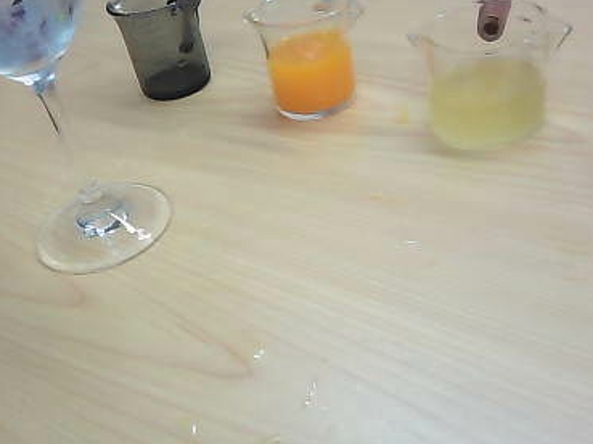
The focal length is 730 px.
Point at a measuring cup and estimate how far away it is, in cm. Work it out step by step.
Position in the image: (487, 76)
Opposite edges: (429, 87), (552, 55)
Size in pixels = sqrt((552 - 429)^2 + (87 - 55)^2) = 127 px
Physical size ≈ 6.5 cm
Distance from the camera = focal length * physical size / size in pixels = 730 * 6.5 / 127 = 37.4 cm
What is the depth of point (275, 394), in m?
0.28
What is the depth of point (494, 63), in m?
0.38
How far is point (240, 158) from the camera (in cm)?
42.2
